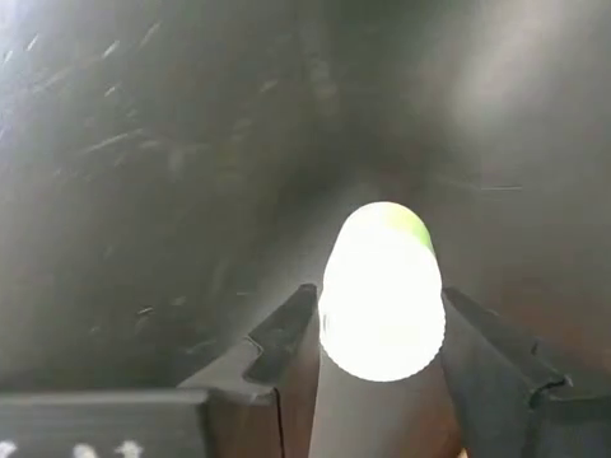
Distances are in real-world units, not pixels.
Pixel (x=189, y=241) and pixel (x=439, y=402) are 15.6 cm apart.
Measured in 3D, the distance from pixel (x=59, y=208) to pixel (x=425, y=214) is 18.4 cm.
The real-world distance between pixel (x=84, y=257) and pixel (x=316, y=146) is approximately 13.3 cm.
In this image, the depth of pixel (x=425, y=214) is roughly 19.4 cm.
